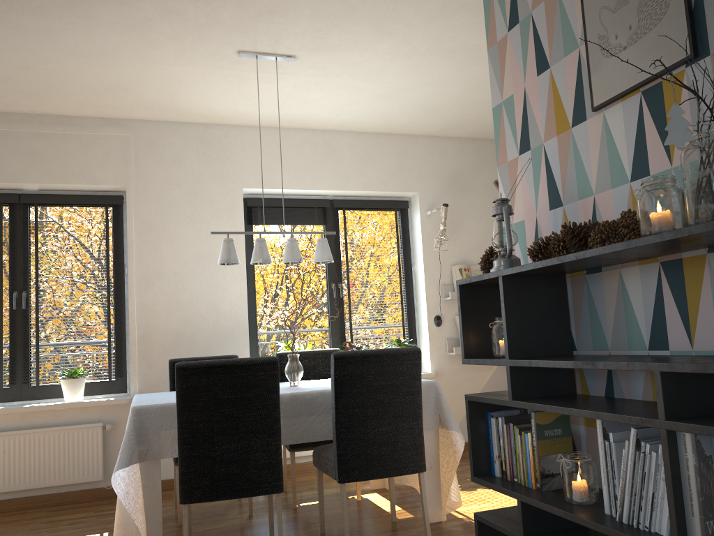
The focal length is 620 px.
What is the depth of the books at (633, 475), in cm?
152.4
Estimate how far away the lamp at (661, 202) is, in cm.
138.9
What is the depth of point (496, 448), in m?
2.137
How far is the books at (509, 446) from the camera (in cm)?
209.8
